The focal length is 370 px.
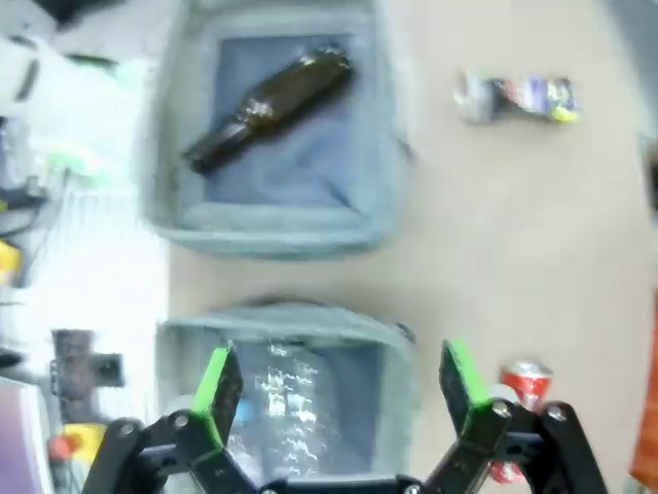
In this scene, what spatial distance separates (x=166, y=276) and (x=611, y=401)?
1.770 feet

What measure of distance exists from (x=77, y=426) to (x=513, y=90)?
754 mm

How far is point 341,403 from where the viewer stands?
0.351m

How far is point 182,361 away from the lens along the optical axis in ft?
1.117

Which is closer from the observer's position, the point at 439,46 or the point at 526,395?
the point at 526,395

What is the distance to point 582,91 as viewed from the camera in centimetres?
36.3

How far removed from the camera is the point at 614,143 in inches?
13.98

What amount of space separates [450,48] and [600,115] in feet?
0.693

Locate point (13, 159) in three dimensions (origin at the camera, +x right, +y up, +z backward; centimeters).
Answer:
(-62.9, 18.9, -53.3)

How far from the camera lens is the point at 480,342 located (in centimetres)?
35.3

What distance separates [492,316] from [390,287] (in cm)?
11.2

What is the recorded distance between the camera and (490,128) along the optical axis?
1.208ft

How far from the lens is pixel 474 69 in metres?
0.374

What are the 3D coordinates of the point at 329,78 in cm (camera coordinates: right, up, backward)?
(0.0, 17.2, -34.1)

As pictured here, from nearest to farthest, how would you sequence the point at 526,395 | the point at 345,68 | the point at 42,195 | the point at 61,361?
the point at 526,395, the point at 345,68, the point at 61,361, the point at 42,195

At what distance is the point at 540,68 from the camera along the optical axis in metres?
0.368

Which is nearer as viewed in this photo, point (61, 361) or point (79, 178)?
point (61, 361)

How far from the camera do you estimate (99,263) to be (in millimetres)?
533

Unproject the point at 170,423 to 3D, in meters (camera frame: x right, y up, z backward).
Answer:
(-0.044, -0.047, -0.090)

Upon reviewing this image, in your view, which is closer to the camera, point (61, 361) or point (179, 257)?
point (179, 257)

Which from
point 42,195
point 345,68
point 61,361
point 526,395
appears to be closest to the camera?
point 526,395

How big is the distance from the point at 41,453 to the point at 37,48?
68.0 centimetres

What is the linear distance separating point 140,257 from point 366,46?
0.440 m
